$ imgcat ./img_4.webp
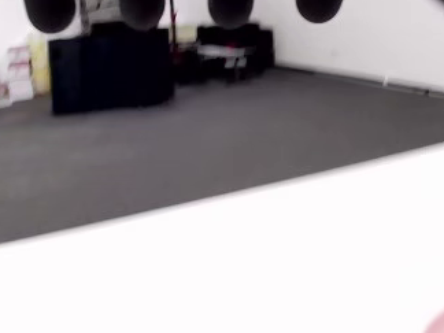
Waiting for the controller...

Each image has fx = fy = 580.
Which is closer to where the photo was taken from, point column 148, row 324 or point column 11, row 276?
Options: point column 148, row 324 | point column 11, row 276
point column 148, row 324
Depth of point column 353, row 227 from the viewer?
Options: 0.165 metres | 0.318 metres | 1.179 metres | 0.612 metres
0.612 metres
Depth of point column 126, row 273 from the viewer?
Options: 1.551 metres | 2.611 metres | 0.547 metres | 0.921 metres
0.547 metres
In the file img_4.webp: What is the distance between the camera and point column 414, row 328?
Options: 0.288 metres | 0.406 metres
0.406 metres
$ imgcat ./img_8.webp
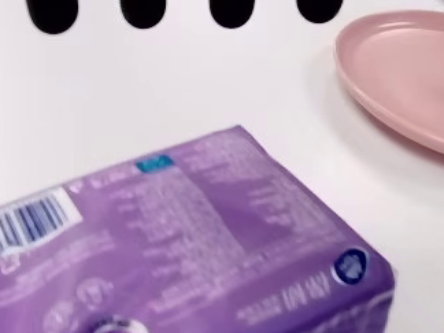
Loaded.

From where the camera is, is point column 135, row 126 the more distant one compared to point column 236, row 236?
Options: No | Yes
Yes
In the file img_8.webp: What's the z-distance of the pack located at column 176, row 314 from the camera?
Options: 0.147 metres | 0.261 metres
0.147 metres
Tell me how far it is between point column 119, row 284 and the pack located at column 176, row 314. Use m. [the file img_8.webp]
0.018 metres
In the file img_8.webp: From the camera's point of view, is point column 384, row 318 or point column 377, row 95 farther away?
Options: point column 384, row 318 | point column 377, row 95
point column 377, row 95
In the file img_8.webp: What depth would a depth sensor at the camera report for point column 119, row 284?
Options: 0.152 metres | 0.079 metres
0.152 metres
